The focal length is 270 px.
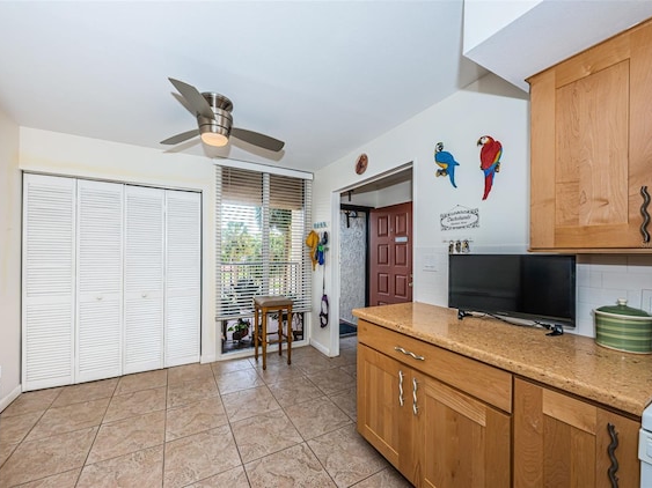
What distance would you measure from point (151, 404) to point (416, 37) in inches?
132

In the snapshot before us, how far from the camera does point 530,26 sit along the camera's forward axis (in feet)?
3.76

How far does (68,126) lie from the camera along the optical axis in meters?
2.41

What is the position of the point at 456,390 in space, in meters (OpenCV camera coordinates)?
(0.59, 0.67, 1.28)

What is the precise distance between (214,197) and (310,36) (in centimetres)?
233

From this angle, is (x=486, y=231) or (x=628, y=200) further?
(x=486, y=231)

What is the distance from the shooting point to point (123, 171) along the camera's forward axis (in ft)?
9.28

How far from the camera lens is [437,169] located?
2163 mm

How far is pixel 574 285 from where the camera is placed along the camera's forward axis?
1375mm

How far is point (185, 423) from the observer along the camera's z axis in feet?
6.78

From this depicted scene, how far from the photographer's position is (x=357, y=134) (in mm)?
2731

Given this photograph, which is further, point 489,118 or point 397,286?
point 397,286

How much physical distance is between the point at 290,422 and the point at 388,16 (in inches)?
107

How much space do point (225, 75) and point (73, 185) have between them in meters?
2.15

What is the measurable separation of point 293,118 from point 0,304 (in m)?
2.94

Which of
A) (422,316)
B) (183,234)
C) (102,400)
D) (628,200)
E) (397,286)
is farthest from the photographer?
(397,286)

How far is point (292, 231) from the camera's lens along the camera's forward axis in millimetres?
3859

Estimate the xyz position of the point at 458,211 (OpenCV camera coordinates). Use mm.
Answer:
(939, -237, 2010)

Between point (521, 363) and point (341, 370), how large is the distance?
2.33 meters

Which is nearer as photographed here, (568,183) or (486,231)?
(568,183)

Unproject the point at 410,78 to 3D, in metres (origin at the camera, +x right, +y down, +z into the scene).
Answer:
(0.56, -1.11, 1.85)

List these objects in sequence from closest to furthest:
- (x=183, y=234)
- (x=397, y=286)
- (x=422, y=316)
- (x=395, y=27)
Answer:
(x=395, y=27) → (x=422, y=316) → (x=183, y=234) → (x=397, y=286)

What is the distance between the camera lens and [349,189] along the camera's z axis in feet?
10.8
